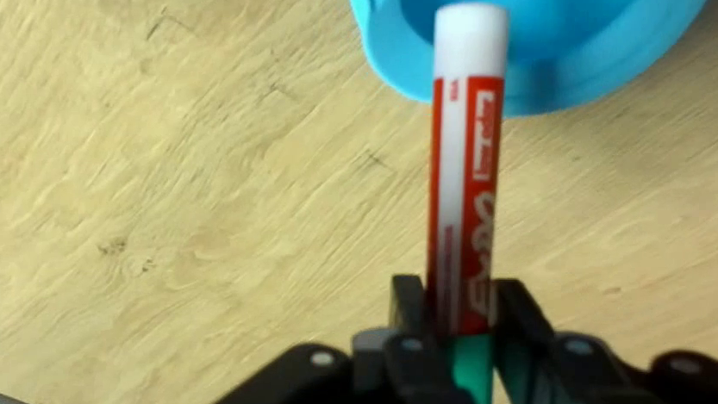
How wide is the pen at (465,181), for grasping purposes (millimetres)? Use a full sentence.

The breadth of the pen at (465,181) is about 16 mm.

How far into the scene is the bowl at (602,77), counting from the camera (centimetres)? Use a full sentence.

In camera coordinates, the bowl at (602,77) has a depth of 18.7 cm.

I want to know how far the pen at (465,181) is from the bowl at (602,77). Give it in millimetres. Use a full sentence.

The vector from the pen at (465,181) to the bowl at (602,77) has a length of 69 mm.

